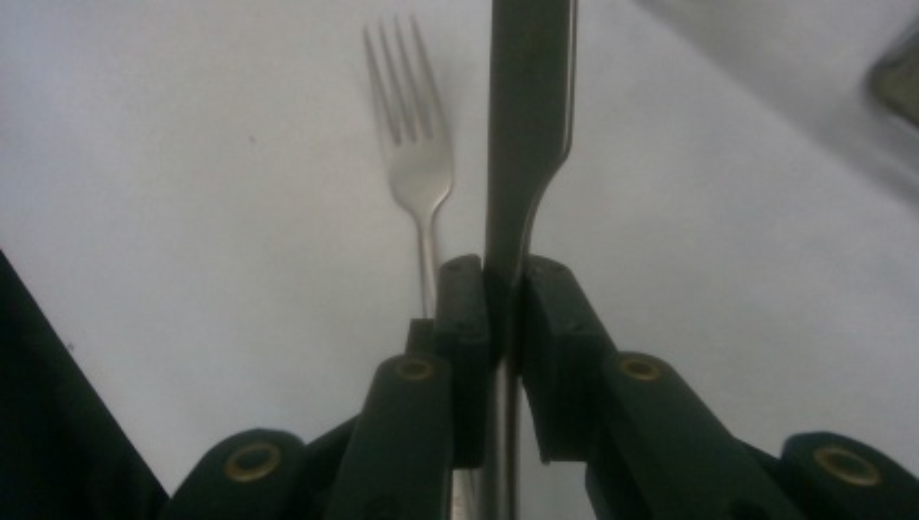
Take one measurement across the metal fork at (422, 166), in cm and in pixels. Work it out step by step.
Physical size ~ 2.4 cm
Edge pixels: (388, 173), (451, 161)
Apparent size = sqrt((451 - 388)**2 + (173 - 161)**2) = 64 px
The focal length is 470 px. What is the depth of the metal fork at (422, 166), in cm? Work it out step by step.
Distance from the camera = focal length * physical size / apparent size = 470 * 2.4 / 64 = 17.6 cm
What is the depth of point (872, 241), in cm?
14.5
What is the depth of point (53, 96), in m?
0.20
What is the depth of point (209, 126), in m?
0.19
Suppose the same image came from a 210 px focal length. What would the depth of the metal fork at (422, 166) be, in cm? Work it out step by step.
Distance from the camera = focal length * physical size / apparent size = 210 * 2.4 / 64 = 7.9 cm
